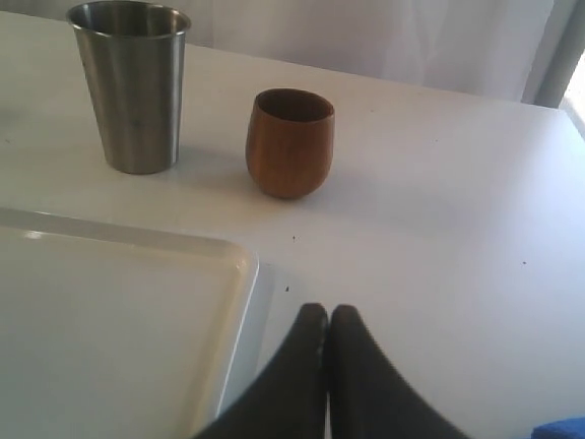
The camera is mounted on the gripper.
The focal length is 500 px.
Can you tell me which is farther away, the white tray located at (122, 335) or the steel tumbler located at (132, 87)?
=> The steel tumbler
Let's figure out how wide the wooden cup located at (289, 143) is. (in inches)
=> 2.8 in
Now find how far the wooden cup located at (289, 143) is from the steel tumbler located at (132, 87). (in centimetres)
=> 12.5 cm
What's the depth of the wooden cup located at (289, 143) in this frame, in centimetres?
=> 39.5 cm
